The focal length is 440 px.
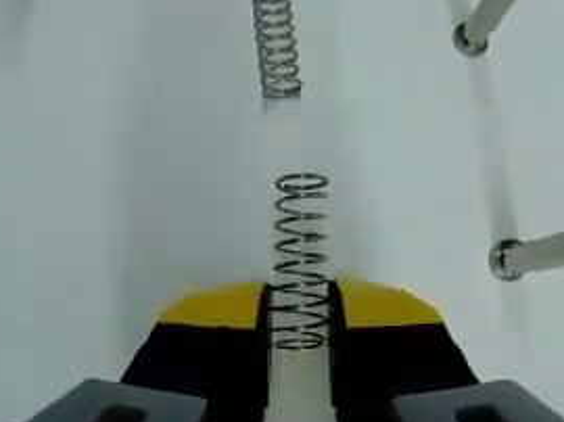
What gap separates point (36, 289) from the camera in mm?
152

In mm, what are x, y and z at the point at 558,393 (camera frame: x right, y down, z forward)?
(112, 86, 149)

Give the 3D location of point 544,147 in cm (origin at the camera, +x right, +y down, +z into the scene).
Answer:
(11.4, -2.1, 16.7)

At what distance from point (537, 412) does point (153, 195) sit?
14.1cm

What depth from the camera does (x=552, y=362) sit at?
0.152 metres

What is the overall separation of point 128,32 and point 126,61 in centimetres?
1.5

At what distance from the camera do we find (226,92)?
0.550 feet

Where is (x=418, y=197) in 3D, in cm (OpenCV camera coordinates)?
(5.1, -0.4, 16.3)

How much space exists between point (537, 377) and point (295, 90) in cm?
15.6

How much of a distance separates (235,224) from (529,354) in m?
0.128

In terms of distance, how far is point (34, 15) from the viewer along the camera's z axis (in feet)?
0.564

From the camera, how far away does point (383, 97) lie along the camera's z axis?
0.169m

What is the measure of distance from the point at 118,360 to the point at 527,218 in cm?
16.5

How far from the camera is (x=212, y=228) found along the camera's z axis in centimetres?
15.9

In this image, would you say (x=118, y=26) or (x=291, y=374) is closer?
(x=291, y=374)

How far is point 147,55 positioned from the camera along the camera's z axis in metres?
0.170

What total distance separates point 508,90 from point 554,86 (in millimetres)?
28

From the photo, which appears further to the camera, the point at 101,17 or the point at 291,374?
the point at 101,17

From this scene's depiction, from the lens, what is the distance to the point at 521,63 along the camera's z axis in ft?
0.572

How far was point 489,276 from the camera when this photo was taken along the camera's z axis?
15.8 cm
